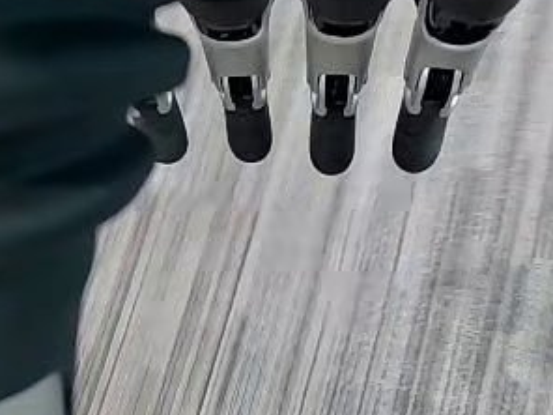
more distant: pixel (423,357) or pixel (346,25) ... Pixel (423,357).
pixel (471,400) depth (from camera) ... 548 millimeters.
line length pixel (350,62) to pixel (471,400) ... 481 millimeters.
camera-to-pixel (135,55) distance ... 56 millimeters.
line length pixel (6,397) to pixel (423,357) ... 565 millimeters.
point-to-point distance pixel (135,55)–pixel (346,25) ... 93 millimeters.
